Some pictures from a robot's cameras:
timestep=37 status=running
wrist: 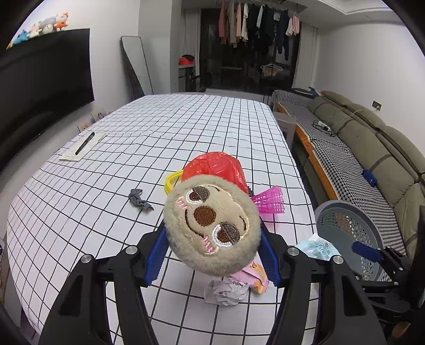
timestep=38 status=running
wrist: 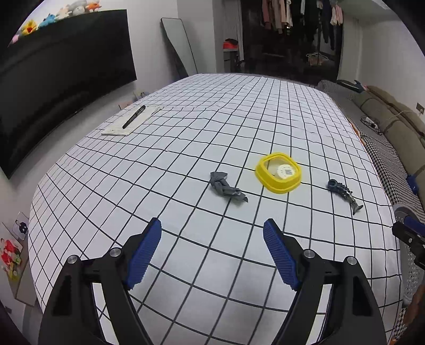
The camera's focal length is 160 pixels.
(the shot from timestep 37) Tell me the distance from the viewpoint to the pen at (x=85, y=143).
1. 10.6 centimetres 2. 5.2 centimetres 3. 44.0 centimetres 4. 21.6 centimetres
3.
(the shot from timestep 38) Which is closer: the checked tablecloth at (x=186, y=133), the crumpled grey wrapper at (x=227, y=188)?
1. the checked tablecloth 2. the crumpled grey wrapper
2.
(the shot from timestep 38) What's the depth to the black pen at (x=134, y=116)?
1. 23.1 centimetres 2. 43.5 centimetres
2.
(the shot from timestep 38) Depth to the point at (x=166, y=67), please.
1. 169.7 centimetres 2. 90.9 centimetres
1.
